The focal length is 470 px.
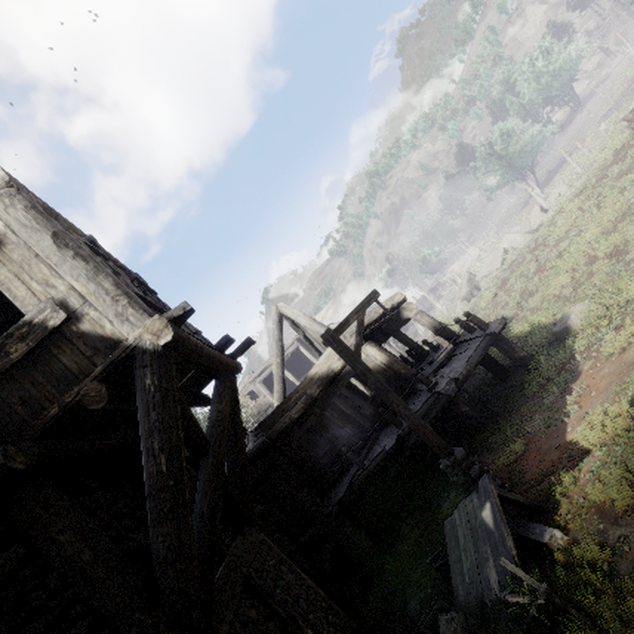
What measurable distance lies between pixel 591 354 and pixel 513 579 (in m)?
6.59

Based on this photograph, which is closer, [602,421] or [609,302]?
[602,421]

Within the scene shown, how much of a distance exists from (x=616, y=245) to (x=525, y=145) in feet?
158

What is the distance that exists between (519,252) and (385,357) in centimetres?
1447

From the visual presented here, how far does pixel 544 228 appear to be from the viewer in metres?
24.6

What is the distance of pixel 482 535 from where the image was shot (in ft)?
22.6

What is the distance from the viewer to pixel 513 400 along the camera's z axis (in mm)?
12857

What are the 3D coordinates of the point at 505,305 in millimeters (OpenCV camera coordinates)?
(8815, -418, 22342)

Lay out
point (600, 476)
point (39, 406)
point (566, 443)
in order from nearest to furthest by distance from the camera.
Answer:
point (39, 406) → point (600, 476) → point (566, 443)

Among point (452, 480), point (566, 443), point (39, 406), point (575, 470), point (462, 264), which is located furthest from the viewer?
point (462, 264)

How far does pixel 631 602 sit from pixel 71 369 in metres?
6.31

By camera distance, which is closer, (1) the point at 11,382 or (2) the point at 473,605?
(1) the point at 11,382

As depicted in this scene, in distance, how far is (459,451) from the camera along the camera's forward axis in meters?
9.28

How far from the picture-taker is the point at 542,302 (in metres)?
18.0

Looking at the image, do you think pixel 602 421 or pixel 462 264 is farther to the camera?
pixel 462 264

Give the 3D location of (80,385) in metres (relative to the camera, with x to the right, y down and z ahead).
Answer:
(-2.59, 0.77, 5.11)

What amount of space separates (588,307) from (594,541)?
762 centimetres

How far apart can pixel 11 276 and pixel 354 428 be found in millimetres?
11725

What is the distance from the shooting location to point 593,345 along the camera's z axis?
11.1 m

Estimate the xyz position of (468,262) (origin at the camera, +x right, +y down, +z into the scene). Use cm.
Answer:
(2328, -794, 7380)

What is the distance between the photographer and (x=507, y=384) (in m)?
15.0

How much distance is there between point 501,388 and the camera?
1491 centimetres

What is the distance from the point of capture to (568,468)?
744 cm
